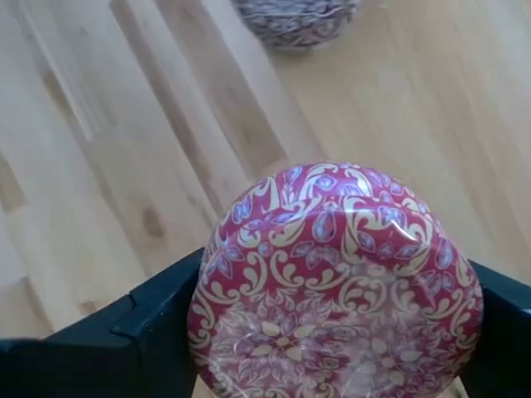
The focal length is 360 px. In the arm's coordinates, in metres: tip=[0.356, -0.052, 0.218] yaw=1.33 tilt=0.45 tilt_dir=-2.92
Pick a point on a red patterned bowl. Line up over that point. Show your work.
Red patterned bowl: pixel (335, 281)
Where the gripper would land: (327, 260)
Gap right in the image ≈ 0.006 m
Gap up in the image ≈ 0.001 m
Image right, in the arm's axes = (cos(yaw), sin(yaw)) = (cos(1.33), sin(1.33)) = (0.238, 0.971)
Image up, in the arm's axes = (-sin(yaw), cos(yaw)) = (-0.971, 0.238)
Move = gap right × image right + gap up × image up = 0.006 × (0.238, 0.971) + 0.001 × (-0.971, 0.238) = (0.000, 0.006) m
New position = tip + move = (0.356, -0.052) + (0.000, 0.006) = (0.356, -0.046) m
Length of the move = √(0.000² + 0.006²) = 0.006 m
Lined up to begin with (within 0.02 m)? 0.006 < 0.02, so yes
